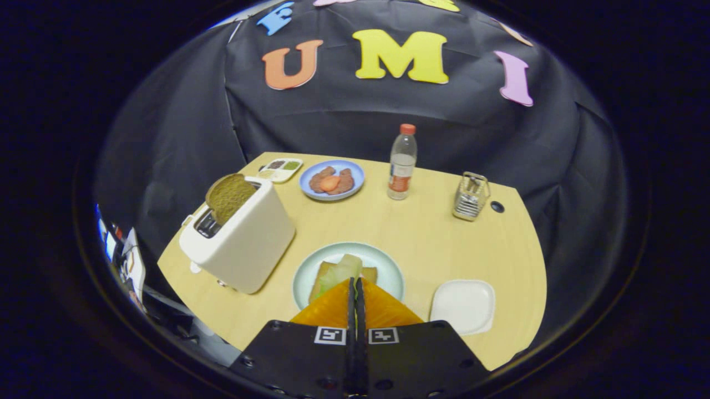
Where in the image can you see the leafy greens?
(341,270)

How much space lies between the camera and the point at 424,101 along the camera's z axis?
1.815 ft

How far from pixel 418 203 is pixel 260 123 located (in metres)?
0.883

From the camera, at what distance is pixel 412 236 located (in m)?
0.404

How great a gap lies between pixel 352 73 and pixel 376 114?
0.795ft

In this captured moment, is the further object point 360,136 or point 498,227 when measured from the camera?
point 360,136

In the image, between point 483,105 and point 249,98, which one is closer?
point 483,105

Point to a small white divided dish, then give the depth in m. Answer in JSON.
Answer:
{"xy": [280, 169], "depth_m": 0.619}

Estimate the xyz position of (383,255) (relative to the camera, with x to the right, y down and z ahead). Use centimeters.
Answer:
(4.5, 11.8, 33.3)

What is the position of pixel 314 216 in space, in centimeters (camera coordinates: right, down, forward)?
(-12.0, 4.0, 46.0)

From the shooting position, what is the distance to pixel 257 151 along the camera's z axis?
2.859ft

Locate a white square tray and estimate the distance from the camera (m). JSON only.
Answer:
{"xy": [463, 306], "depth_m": 0.242}

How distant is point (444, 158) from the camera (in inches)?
27.68

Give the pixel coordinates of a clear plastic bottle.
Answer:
(402, 163)

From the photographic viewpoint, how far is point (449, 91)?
0.485m

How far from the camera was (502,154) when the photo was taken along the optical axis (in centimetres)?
58.8

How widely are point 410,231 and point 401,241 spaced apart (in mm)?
39

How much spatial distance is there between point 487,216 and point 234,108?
1.309 metres

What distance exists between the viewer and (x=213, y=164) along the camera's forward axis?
2.377ft

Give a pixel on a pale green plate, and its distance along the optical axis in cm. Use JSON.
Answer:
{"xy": [388, 266], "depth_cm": 32.0}

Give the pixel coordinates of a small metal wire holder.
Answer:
(470, 197)

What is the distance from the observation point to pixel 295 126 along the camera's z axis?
74.1cm

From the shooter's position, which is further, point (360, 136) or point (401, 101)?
point (360, 136)
